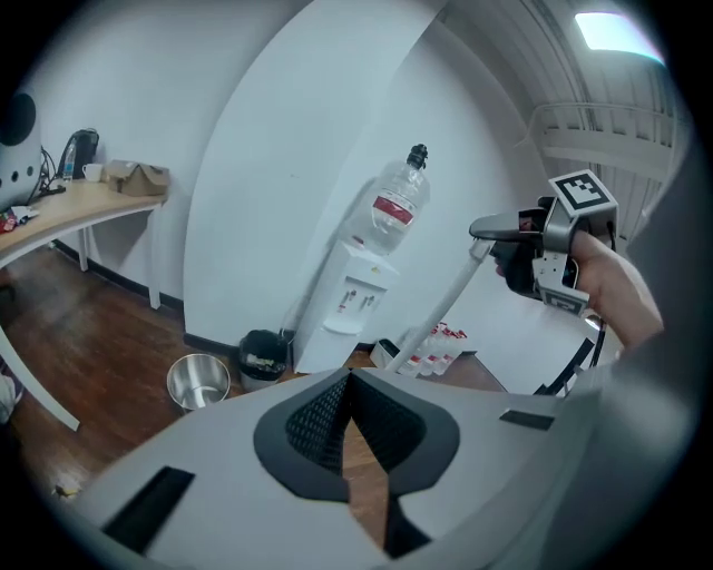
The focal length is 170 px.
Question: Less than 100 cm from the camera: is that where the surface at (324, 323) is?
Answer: yes

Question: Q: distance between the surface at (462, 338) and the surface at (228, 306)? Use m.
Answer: About 2.051 m.

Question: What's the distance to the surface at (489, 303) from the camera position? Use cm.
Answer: Around 177.6 cm.

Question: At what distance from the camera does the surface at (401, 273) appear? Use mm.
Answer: The depth is 1188 mm.

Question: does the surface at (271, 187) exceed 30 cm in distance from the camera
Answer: yes

